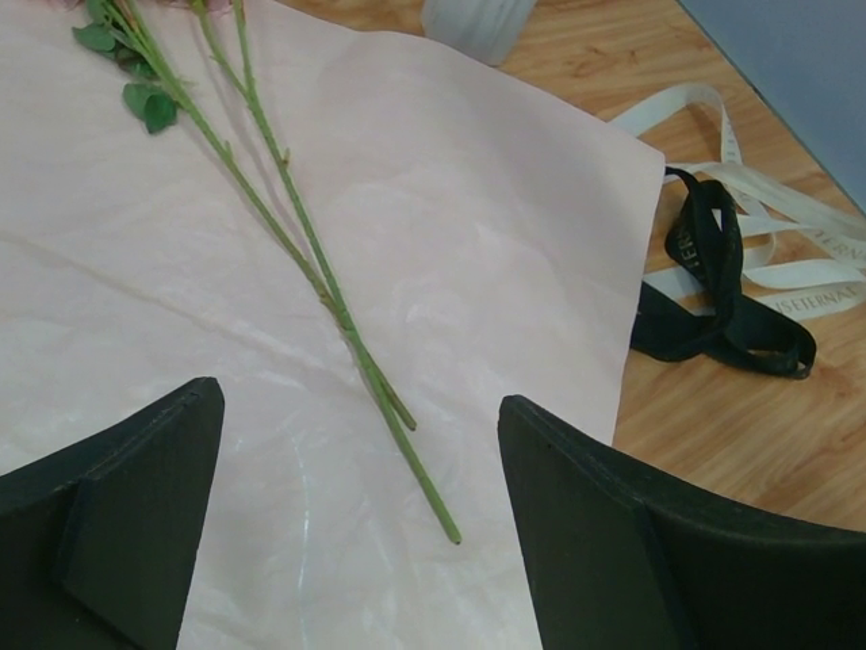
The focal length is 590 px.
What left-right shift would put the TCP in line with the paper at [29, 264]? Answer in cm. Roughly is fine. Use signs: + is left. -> 19
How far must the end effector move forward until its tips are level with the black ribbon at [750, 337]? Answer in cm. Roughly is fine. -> 18
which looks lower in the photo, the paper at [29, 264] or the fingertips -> the fingertips
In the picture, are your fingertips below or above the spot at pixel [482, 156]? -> below
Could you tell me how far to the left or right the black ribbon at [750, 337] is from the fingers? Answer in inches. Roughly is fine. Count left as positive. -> -11
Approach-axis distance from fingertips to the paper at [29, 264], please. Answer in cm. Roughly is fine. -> 16
